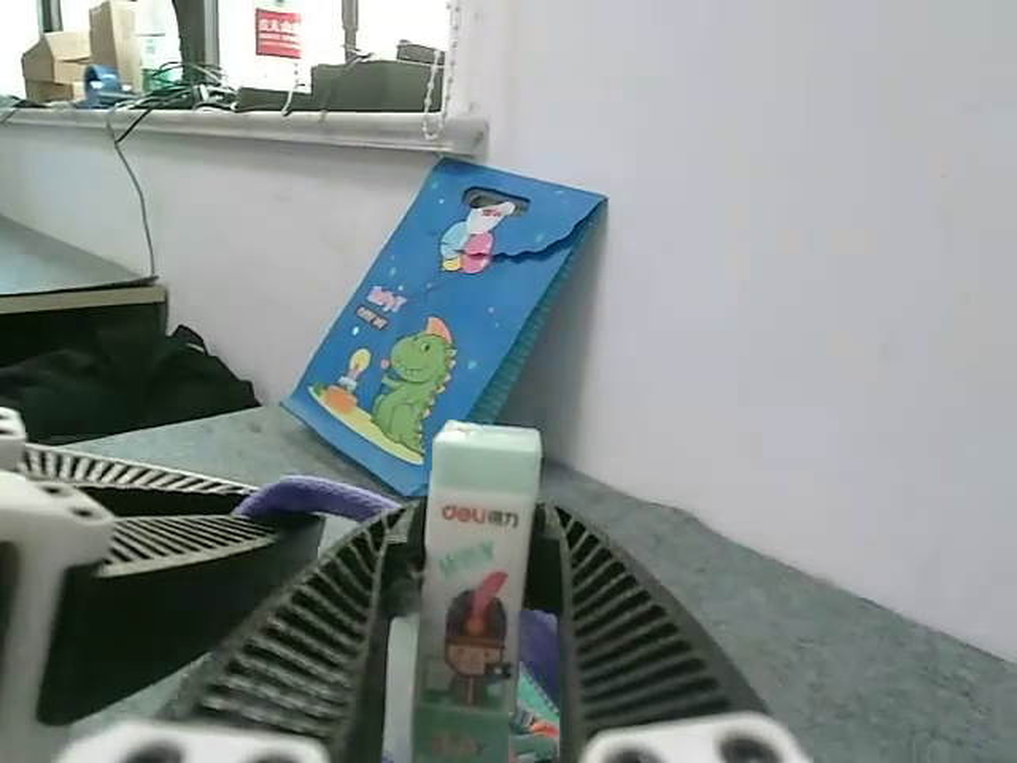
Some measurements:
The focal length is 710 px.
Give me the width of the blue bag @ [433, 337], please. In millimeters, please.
267 millimeters.

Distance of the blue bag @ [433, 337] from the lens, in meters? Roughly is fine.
0.57 meters.

